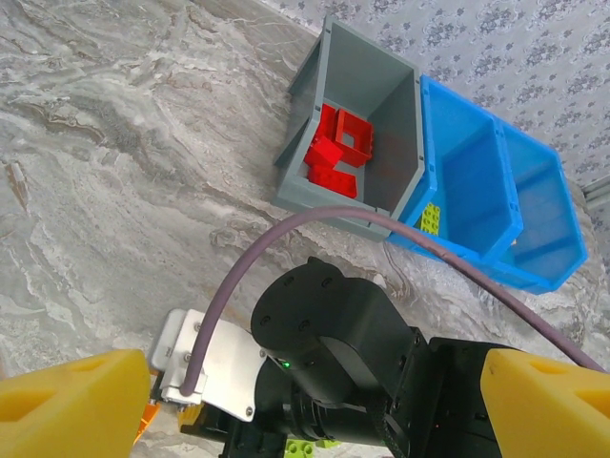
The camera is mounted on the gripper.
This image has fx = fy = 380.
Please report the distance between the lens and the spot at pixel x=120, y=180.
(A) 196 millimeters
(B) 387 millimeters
B
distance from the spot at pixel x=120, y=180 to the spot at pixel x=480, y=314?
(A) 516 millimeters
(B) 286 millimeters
A
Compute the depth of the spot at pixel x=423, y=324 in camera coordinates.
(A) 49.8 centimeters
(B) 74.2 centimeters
A
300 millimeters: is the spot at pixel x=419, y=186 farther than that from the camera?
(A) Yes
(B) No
A
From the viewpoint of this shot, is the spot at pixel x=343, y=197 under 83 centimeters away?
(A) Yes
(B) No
A
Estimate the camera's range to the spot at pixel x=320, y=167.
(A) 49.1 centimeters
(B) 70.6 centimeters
A
